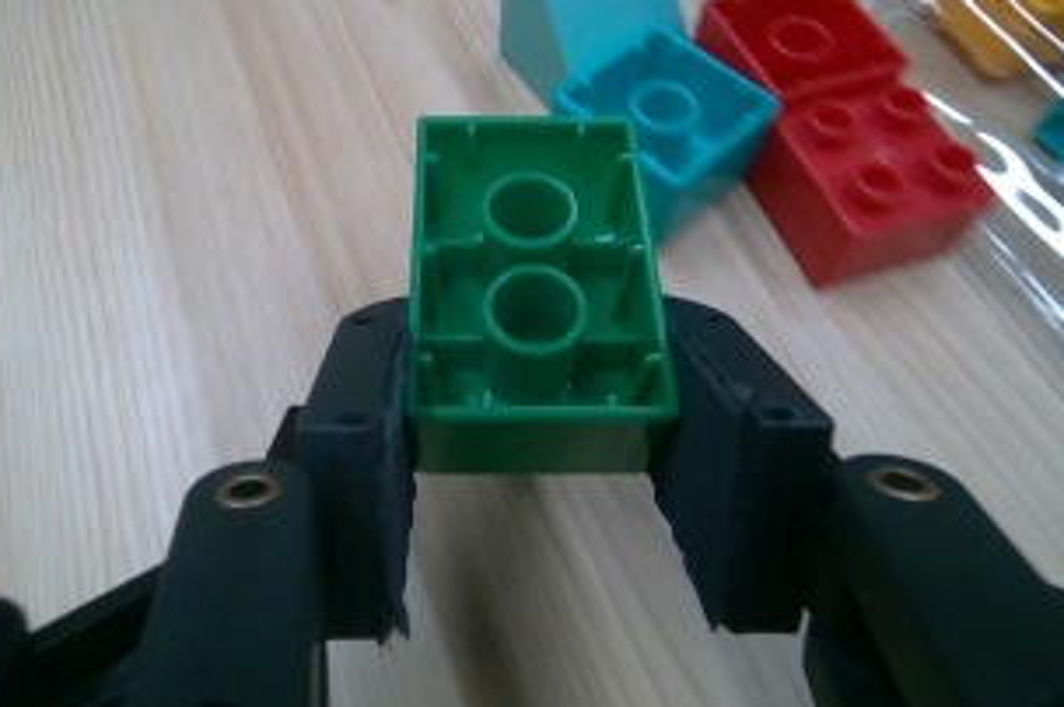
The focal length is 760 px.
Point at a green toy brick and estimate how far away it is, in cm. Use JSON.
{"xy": [537, 379], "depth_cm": 8.8}
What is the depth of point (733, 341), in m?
0.086
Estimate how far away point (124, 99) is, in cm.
17.9
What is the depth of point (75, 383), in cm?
14.1
